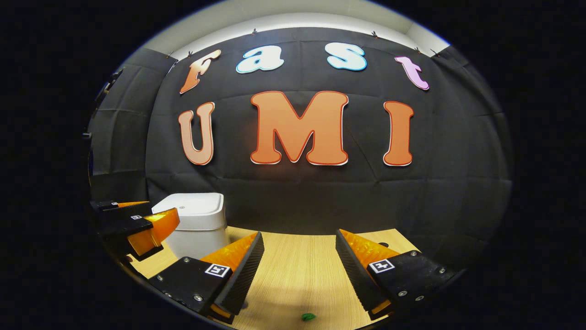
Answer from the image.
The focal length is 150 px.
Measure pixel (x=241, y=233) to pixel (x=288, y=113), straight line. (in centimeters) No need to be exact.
Best guess: 65 centimetres.
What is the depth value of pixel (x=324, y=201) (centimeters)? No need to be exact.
Maybe 60 centimetres.
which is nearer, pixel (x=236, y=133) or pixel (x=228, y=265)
Pixel (x=228, y=265) is in front.
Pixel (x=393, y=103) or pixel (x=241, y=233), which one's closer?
Pixel (x=393, y=103).
